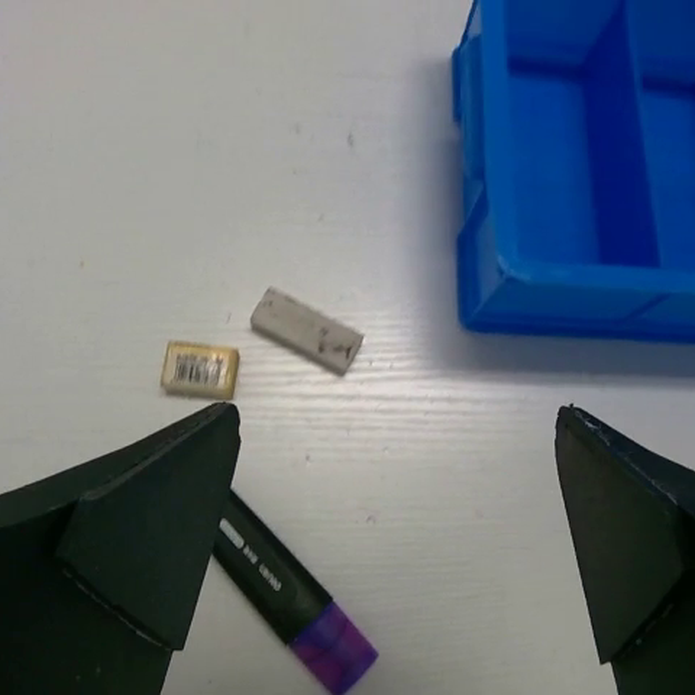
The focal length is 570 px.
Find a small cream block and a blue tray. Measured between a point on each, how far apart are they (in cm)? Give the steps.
Small cream block: at (288, 322), depth ~ 28.5 cm
Blue tray: at (678, 158), depth ~ 36.1 cm
Offset in the image plane ~ 25.6 cm
Depth offset = 36.1 - 28.5 = 7.6 cm
Straight-line distance = sqrt(offset in the image plane**2 + depth offset**2) = sqrt(25.6**2 + 7.6**2) = 26.7 cm
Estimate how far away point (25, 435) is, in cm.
25.8
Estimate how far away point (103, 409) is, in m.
0.27
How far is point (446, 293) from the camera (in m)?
0.31
